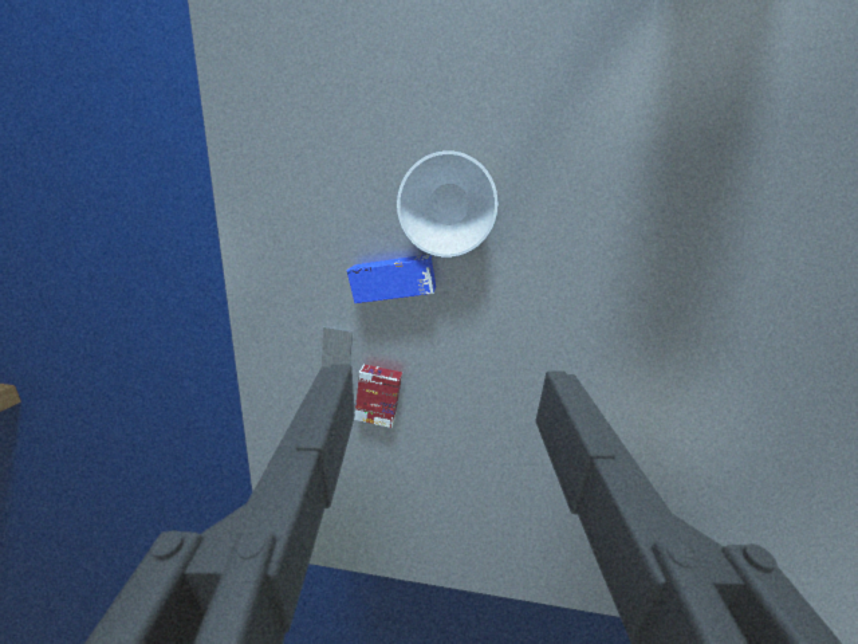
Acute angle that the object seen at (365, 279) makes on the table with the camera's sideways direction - 9°
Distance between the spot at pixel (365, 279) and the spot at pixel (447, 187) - 121mm
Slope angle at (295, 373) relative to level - 0°
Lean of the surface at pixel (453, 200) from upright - 90°
